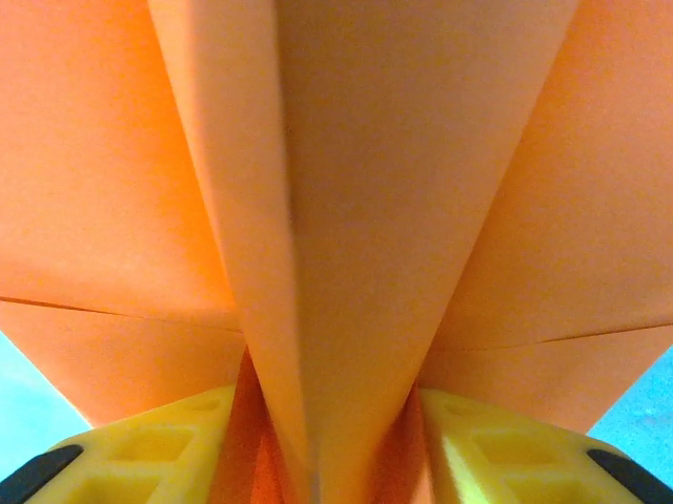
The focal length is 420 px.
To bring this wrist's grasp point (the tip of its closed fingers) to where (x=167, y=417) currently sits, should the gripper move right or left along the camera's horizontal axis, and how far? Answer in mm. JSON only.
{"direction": "left", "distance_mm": 30}

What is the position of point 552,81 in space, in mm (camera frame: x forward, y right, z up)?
(60, 33, 26)

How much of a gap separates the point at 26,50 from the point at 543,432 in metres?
0.099

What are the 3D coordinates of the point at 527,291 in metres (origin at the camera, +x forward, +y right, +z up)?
(0.080, 0.038, -0.007)

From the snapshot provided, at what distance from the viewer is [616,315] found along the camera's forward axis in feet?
0.274

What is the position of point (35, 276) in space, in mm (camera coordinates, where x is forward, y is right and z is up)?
(76, -55, -4)

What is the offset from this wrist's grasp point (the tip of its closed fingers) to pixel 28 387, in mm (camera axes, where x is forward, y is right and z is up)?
(3, -72, 3)

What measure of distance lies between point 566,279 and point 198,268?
0.228 feet

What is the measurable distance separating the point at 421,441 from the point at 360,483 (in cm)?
1.8

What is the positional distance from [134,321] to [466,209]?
0.066 meters

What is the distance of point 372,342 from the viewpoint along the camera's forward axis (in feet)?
0.220

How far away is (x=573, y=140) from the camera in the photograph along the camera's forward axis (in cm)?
6.5

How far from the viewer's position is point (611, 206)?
72 mm

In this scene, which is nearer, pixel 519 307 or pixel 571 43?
pixel 571 43

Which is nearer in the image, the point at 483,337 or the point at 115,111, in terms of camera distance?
the point at 115,111

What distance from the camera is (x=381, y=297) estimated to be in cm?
6.3

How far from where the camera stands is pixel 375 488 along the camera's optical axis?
0.300 ft

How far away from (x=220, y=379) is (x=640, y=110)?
90 millimetres

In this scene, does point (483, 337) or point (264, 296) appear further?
point (483, 337)

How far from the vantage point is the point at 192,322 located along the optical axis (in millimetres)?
82

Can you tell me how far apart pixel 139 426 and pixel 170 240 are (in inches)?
1.30

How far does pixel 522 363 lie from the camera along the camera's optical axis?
0.289 ft

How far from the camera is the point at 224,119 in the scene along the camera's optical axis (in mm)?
50

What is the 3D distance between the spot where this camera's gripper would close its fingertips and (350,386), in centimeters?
2.7
